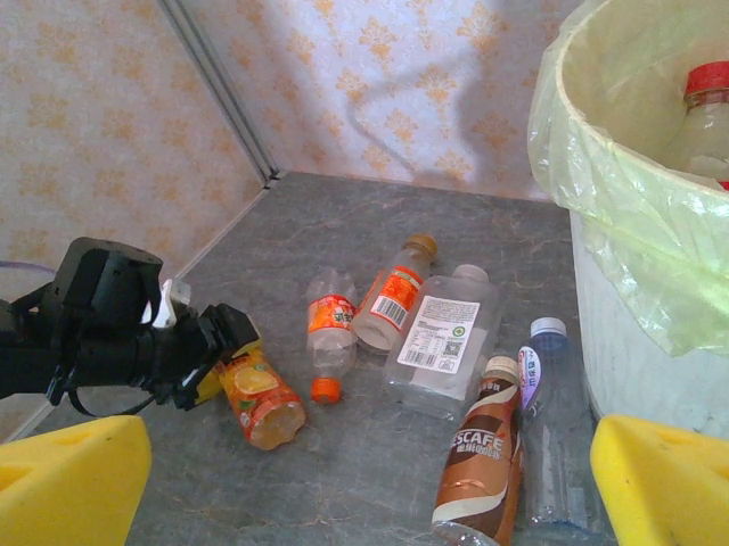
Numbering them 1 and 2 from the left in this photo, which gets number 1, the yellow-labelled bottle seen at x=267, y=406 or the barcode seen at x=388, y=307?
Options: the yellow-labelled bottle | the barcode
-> the yellow-labelled bottle
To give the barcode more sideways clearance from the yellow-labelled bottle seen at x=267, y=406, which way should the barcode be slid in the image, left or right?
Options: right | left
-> right
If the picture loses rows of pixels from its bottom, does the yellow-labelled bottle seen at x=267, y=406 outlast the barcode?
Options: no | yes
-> no
